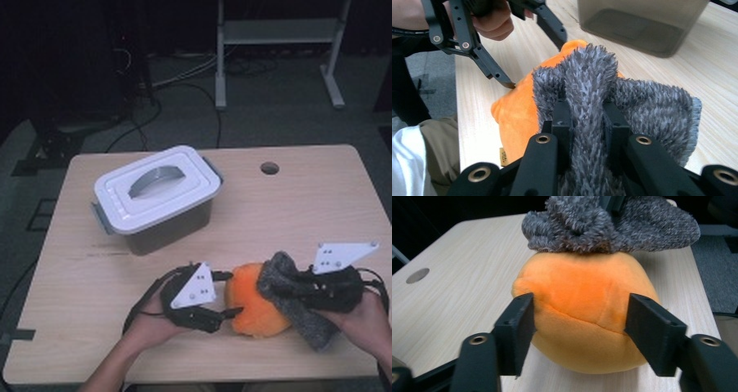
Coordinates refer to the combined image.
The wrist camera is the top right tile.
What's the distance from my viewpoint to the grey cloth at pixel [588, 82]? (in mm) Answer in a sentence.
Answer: In camera coordinates, the grey cloth at pixel [588, 82] has a depth of 82 millimetres.
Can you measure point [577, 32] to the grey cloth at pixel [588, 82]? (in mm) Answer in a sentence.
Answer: From point [577, 32] to the grey cloth at pixel [588, 82] it is 317 millimetres.
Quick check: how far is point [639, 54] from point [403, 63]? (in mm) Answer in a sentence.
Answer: Between point [639, 54] and point [403, 63], the distance is 464 millimetres.
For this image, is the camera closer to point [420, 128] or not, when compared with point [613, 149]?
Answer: no
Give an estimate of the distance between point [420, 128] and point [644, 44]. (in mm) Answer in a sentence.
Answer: The distance separating point [420, 128] and point [644, 44] is roughly 435 millimetres.
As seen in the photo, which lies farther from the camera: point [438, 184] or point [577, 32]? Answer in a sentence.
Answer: Of the two, point [438, 184] and point [577, 32], the farther is point [577, 32].
